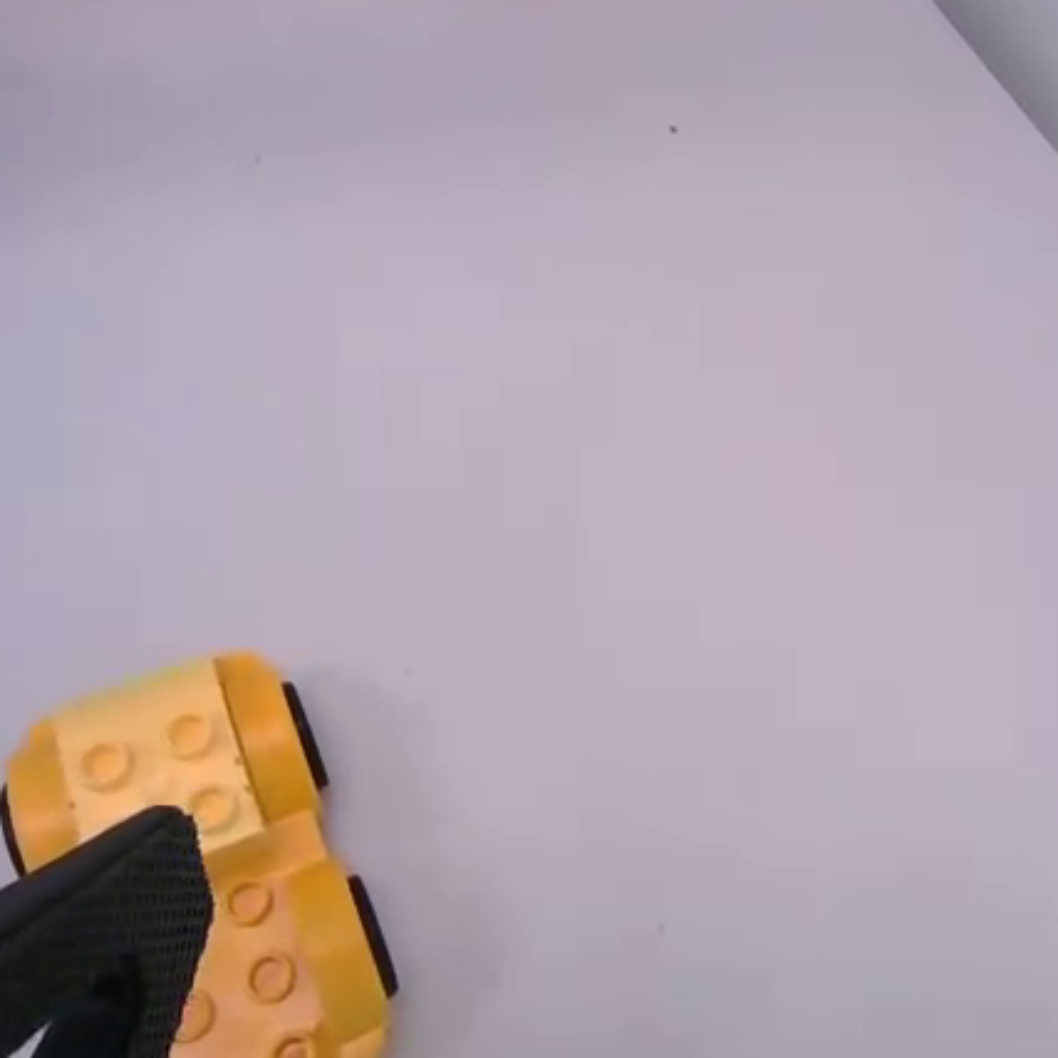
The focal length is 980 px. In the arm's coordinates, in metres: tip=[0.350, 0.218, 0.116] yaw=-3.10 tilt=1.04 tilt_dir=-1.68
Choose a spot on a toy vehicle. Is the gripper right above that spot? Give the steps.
Toy vehicle: at (204, 737)
Where the gripper would land: (517, 1006)
Gap right in the picture ≈ -0.071 m
Gap up in the picture ≈ 0.045 m
Picture right, in the arm's axes = (cos(yaw), sin(yaw)) = (cos(-3.10), sin(-3.10)) = (-0.999, -0.042)
Picture up, in the arm's axes = (-sin(yaw), cos(yaw)) = (0.042, -0.999)
Move = gap right · picture right + gap up · picture up = -0.071 · (-0.999, -0.042) + 0.045 · (0.042, -0.999) = (0.073, -0.042) m
Target = tip + move = (0.350, 0.218) + (0.073, -0.042) = (0.423, 0.176) m
Length of the move = √(0.073² + (-0.042)²) = 0.084 m
Lined up (within 0.02 m)? 0.084 ≥ 0.02, so no
